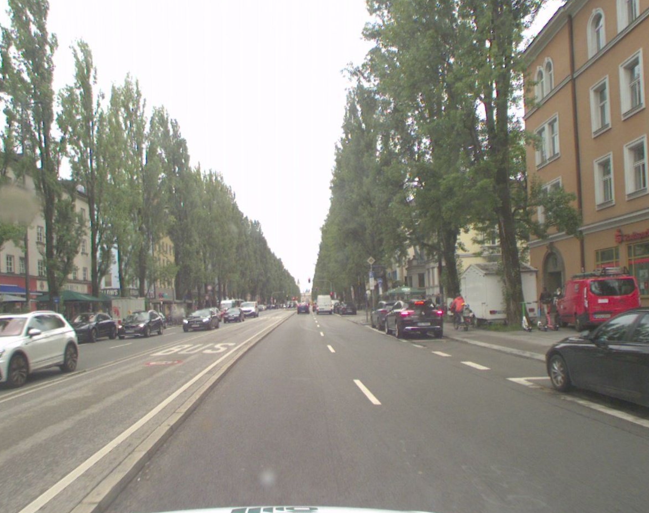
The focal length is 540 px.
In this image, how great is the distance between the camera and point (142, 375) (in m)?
10.9

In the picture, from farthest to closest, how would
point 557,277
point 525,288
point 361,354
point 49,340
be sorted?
1. point 557,277
2. point 525,288
3. point 361,354
4. point 49,340

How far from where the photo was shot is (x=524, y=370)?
1202cm

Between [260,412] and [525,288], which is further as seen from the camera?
[525,288]

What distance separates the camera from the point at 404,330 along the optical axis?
72.7 ft

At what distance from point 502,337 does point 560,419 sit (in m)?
13.8

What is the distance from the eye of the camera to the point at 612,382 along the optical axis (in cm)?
786

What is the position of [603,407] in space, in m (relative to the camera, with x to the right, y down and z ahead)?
(3.82, 2.10, 7.83)

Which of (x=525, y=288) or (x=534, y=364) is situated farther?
(x=525, y=288)

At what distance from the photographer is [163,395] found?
8.29 m

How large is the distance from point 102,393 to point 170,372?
9.03 ft

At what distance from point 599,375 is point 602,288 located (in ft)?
43.2

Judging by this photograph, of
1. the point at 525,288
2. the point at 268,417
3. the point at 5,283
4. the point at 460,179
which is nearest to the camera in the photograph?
the point at 268,417

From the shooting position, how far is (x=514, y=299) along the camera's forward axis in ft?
80.6

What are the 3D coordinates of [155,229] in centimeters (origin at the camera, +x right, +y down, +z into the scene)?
(-1843, -278, 5648)

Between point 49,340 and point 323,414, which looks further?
point 49,340

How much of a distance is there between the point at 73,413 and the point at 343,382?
516 centimetres

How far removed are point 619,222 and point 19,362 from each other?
88.8 ft

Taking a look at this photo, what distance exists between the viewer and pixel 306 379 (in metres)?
10.6

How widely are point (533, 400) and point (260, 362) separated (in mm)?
7393

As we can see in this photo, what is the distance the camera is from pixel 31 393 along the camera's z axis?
8907 mm

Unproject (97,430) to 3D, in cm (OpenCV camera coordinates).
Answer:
(-266, 200, 588)

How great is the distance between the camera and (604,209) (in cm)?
2943
